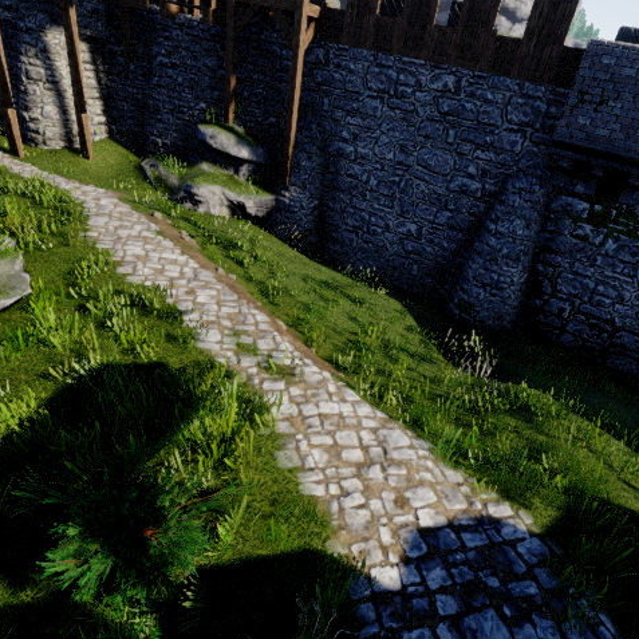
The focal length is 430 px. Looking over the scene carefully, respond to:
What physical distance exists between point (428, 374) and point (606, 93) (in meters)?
9.13

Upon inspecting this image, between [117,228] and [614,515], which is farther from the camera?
[117,228]

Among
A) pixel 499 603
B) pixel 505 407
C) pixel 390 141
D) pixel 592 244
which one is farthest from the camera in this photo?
pixel 390 141

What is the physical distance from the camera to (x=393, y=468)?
20.1 feet

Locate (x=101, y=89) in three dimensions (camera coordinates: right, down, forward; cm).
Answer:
(-913, -975, 1893)

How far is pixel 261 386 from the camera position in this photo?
23.9 feet

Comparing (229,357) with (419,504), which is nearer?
(419,504)

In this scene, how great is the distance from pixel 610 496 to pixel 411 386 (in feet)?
13.3

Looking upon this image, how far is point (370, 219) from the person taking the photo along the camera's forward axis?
55.1 feet

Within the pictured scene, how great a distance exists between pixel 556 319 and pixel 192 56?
17022mm

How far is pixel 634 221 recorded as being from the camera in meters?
12.0

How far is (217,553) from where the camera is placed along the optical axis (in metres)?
4.79

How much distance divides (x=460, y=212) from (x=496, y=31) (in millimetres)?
5419

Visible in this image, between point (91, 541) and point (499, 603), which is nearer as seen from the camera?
point (91, 541)

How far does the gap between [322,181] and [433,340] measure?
847 centimetres

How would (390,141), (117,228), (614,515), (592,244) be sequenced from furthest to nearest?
1. (390,141)
2. (592,244)
3. (117,228)
4. (614,515)

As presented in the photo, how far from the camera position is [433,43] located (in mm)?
13187

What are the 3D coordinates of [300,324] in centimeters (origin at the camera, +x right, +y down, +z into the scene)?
(-43, 13, 1083)

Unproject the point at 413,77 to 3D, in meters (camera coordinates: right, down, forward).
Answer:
(3.16, -8.10, 13.94)

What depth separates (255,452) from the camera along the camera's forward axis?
19.9ft

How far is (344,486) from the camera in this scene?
5.75 meters

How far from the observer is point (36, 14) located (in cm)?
1651

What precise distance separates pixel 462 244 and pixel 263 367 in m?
10.2
